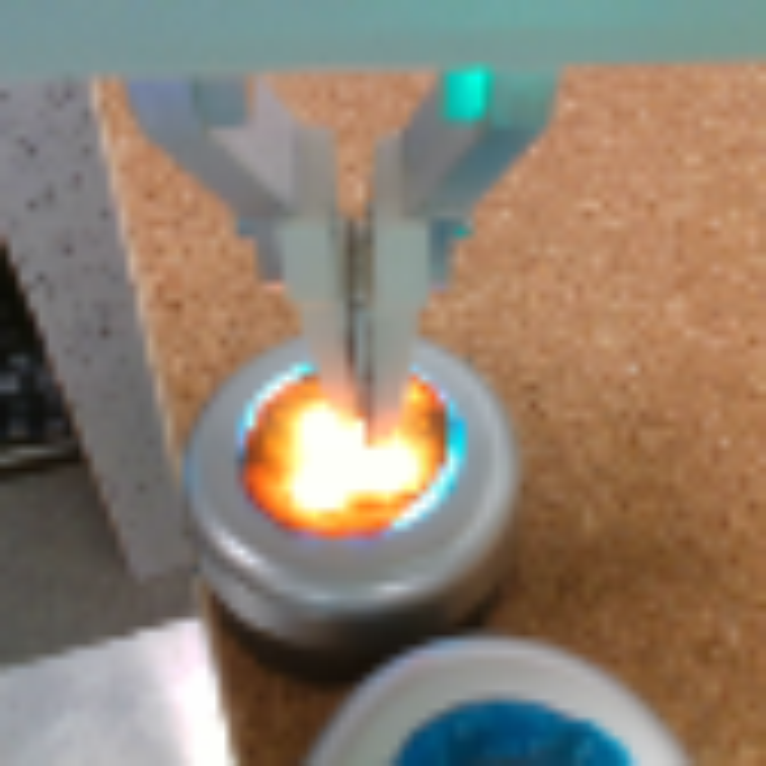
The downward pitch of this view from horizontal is 52 deg.
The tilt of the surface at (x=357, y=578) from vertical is 63 deg.
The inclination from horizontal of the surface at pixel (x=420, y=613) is 73 deg.
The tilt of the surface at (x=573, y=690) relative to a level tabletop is 9 deg.
